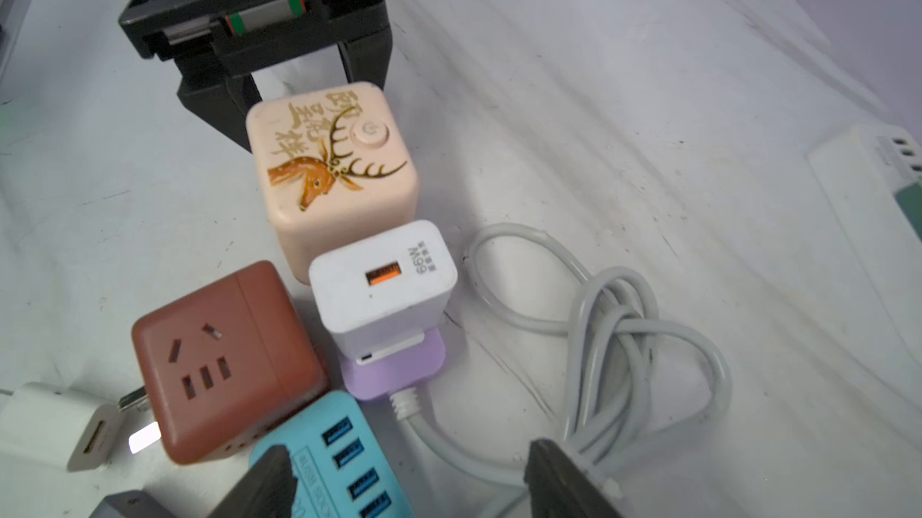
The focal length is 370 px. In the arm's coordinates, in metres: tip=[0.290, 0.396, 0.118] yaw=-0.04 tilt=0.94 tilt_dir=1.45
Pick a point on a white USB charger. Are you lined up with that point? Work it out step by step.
White USB charger: at (384, 279)
Spot straight below the gripper: (391, 462)
Error right in the picture ≈ -0.008 m
Error up in the picture ≈ 0.056 m
Picture right, in the arm's axes = (cos(yaw), sin(yaw)) = (cos(-0.04), sin(-0.04)) = (0.999, -0.040)
Picture up, in the arm's axes = (-sin(yaw), cos(yaw)) = (0.040, 0.999)
Move = error right × picture right + error up × picture up = -0.008 × (0.999, -0.040) + 0.056 × (0.040, 0.999) = (-0.006, 0.056) m
New position = tip + move = (0.290, 0.396) + (-0.006, 0.056) = (0.284, 0.452) m
Length of the move = √((-0.006)² + 0.056²) = 0.056 m
Lined up (within 0.02 m)? 0.056 ≥ 0.02, so no
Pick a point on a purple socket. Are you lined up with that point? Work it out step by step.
Purple socket: at (401, 367)
Spot straight below the gripper: (391, 462)
Error right in the picture ≈ 0.004 m
Error up in the picture ≈ 0.036 m
Picture right, in the arm's axes = (cos(yaw), sin(yaw)) = (cos(-0.04), sin(-0.04)) = (0.999, -0.040)
Picture up, in the arm's axes = (-sin(yaw), cos(yaw)) = (0.040, 0.999)
Move = error right × picture right + error up × picture up = 0.004 × (0.999, -0.040) + 0.036 × (0.040, 0.999) = (0.005, 0.036) m
New position = tip + move = (0.290, 0.396) + (0.005, 0.036) = (0.295, 0.432) m
Length of the move = √(0.005² + 0.036²) = 0.036 m
Lined up (within 0.02 m)? 0.036 ≥ 0.02, so no
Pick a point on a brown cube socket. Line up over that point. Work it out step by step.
Brown cube socket: at (224, 359)
Spot straight below the gripper: (391, 462)
Error right in the picture ≈ -0.066 m
Error up in the picture ≈ 0.031 m
Picture right, in the arm's axes = (cos(yaw), sin(yaw)) = (cos(-0.04), sin(-0.04)) = (0.999, -0.040)
Picture up, in the arm's axes = (-sin(yaw), cos(yaw)) = (0.040, 0.999)
Move = error right × picture right + error up × picture up = -0.066 × (0.999, -0.040) + 0.031 × (0.040, 0.999) = (-0.065, 0.034) m
New position = tip + move = (0.290, 0.396) + (-0.065, 0.034) = (0.225, 0.430) m
Length of the move = √((-0.065)² + 0.034²) = 0.073 m
Already lined up (within 0.02 m)? 0.073 ≥ 0.02, so no
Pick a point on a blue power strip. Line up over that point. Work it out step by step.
Blue power strip: at (343, 478)
Spot straight below the gripper: (391, 462)
Error right in the picture ≈ -0.020 m
Error up in the picture ≈ -0.006 m
Picture right, in the arm's axes = (cos(yaw), sin(yaw)) = (cos(-0.04), sin(-0.04)) = (0.999, -0.040)
Picture up, in the arm's axes = (-sin(yaw), cos(yaw)) = (0.040, 0.999)
Move = error right × picture right + error up × picture up = -0.020 × (0.999, -0.040) + (-0.006) × (0.040, 0.999) = (-0.020, -0.005) m
New position = tip + move = (0.290, 0.396) + (-0.020, -0.005) = (0.270, 0.391) m
Length of the move = √((-0.020)² + (-0.005)²) = 0.021 m
Already lined up (within 0.02 m)? 0.021 ≥ 0.02, so no
